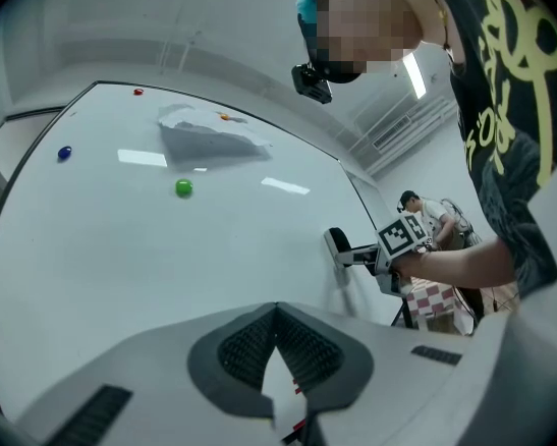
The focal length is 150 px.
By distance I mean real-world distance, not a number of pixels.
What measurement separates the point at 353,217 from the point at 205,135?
1.874 feet

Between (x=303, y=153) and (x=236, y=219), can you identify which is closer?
(x=236, y=219)

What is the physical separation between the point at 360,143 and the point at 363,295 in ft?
10.169

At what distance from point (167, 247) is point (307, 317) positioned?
195 millimetres

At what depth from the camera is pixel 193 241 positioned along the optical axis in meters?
0.206

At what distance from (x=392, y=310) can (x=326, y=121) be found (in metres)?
2.572

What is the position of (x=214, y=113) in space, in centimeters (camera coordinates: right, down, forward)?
(-17.8, -31.2, 36.7)

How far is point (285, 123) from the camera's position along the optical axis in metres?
1.421

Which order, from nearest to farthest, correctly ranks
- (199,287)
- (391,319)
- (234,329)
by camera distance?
(234,329), (199,287), (391,319)

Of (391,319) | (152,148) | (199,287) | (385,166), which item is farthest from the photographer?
(385,166)

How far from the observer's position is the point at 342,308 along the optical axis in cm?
31.5

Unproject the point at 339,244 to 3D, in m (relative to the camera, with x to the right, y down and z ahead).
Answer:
(0.157, 0.055, 0.380)

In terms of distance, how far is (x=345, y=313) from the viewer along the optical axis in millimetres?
312

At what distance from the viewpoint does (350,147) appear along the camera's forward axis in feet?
8.712

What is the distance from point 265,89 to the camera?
1.551 metres

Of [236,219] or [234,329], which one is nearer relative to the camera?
[234,329]

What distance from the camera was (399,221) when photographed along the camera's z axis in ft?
0.818

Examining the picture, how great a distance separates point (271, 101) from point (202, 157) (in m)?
1.787

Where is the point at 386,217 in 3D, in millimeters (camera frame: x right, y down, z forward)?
(1844, -112, 2345)

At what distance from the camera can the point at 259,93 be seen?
5.155 ft

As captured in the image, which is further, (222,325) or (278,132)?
(278,132)

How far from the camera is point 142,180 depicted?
19.5cm

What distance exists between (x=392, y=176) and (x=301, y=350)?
3633mm
